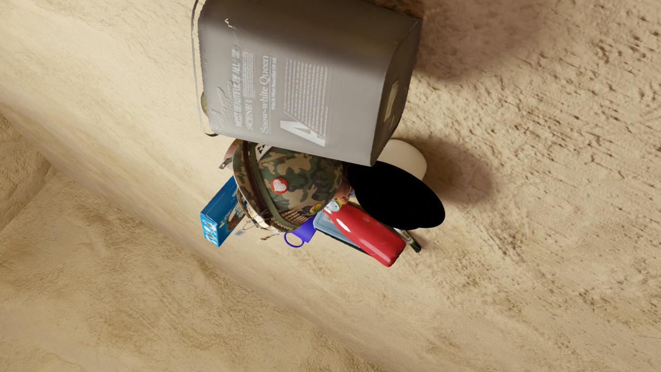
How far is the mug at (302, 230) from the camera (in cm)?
127.5
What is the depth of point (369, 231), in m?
1.064
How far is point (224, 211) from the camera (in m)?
1.239
